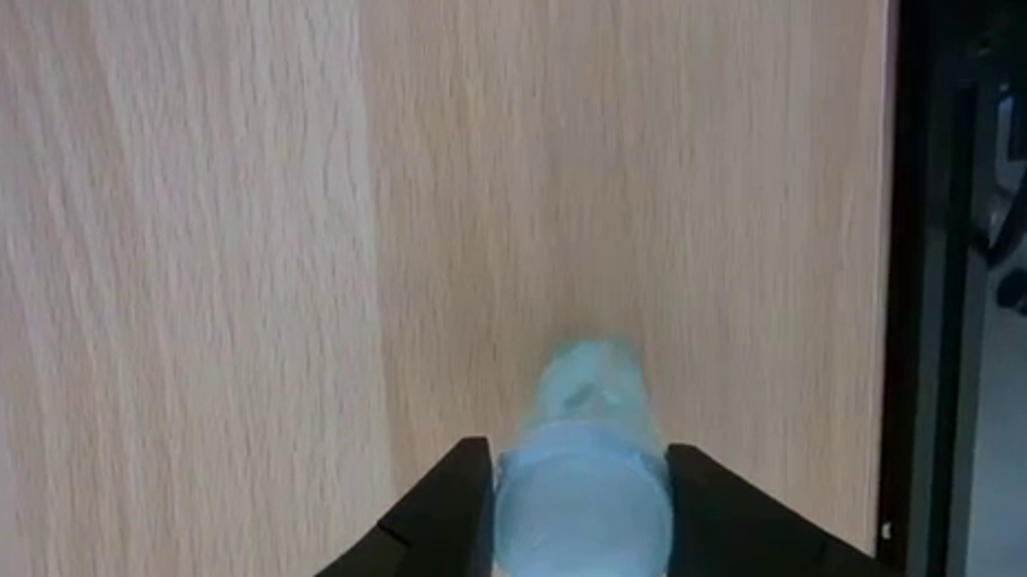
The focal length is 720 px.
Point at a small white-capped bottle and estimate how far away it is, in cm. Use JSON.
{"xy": [582, 527], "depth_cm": 9.6}
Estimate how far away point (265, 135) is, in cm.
15.2
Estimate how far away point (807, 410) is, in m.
0.167
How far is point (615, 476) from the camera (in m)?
0.096
